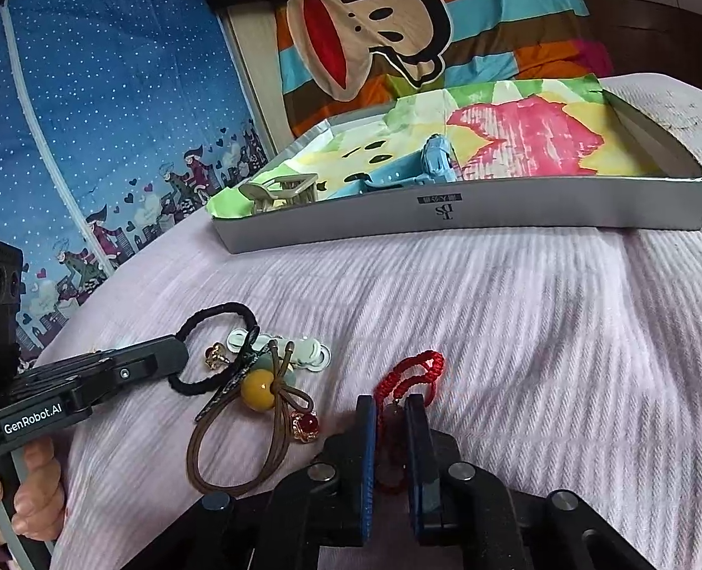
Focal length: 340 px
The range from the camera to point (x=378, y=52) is 43.9 inches.
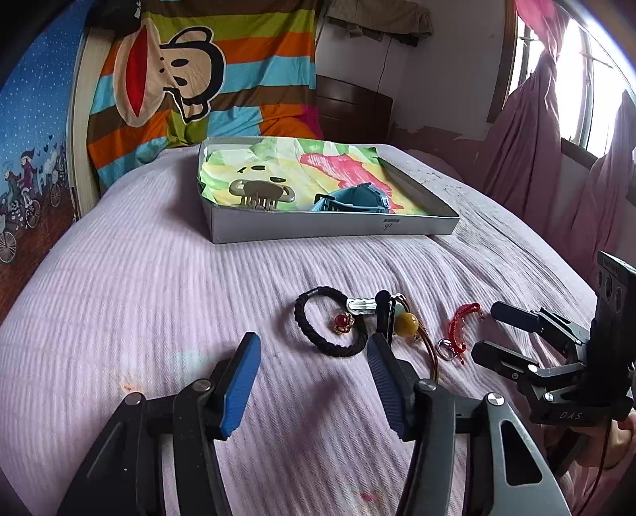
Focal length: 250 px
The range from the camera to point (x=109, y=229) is 5.3 inches.
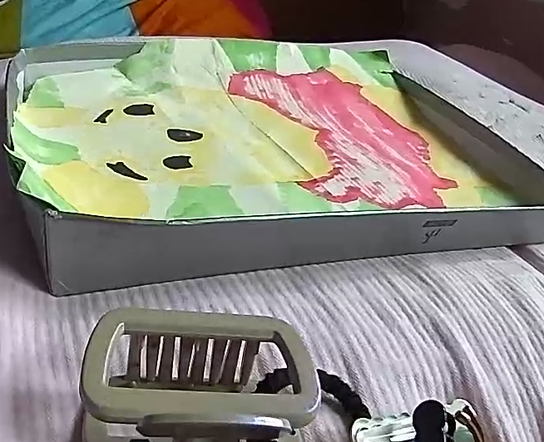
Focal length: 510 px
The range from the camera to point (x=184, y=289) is 7.7 inches.
